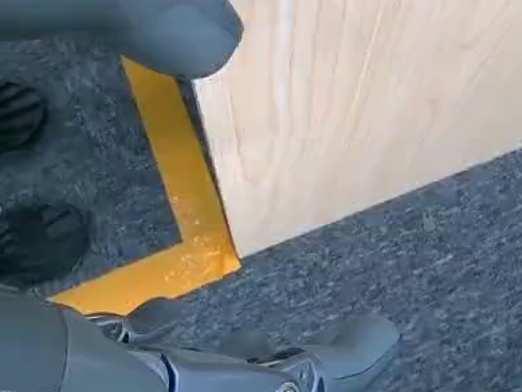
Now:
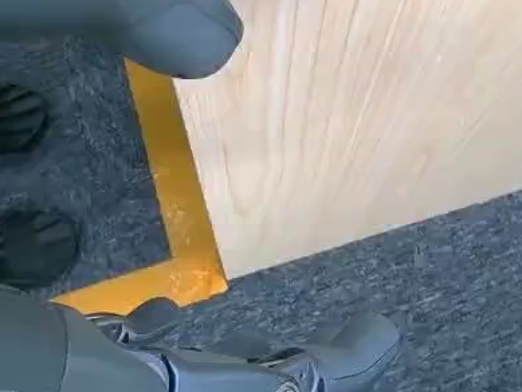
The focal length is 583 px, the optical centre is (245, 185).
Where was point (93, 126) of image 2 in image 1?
[92, 117]
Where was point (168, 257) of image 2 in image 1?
[178, 240]
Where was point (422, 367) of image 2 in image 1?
[440, 328]
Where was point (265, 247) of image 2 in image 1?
[275, 220]
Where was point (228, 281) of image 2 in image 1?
[241, 259]
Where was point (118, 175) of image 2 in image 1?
[122, 163]
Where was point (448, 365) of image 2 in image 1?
[466, 325]
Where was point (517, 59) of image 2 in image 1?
out of view
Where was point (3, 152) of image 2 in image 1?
[5, 150]
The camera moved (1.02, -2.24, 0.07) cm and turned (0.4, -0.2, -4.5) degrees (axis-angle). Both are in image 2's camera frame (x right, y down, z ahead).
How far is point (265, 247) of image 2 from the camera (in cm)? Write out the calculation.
Same point in image 1: (275, 220)
Lens distortion: small
With the camera's turn undone = (275, 220) rotated by (-0.4, 0.2, 4.5) degrees = (274, 226)
Parallax in y = 226 - 247 = -21 px
Pixels from centre = 226 - 185 = 41 px
Depth = (focal length × move down - pixels from centre × move ahead) / parallax = (583 × (-2.24) - 41 × 0.07) / (-21) = (-1305.92 - 2.87) / (-21) = -1308.79 / (-21) = 62.3 cm
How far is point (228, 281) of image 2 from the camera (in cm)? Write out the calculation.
Same point in image 1: (241, 259)
Lens distortion: small
With the camera's turn undone = (241, 259) rotated by (-0.4, 0.2, 4.5) degrees = (237, 263)
Parallax in y = 263 - 281 = -18 px
Pixels from centre = 263 - 185 = 78 px
Depth = (focal length × move down - pixels from centre × move ahead) / parallax = (583 × (-2.24) - 78 × 0.07) / (-18) = (-1305.92 - 5.46) / (-18) = -1311.38 / (-18) = 72.9 cm
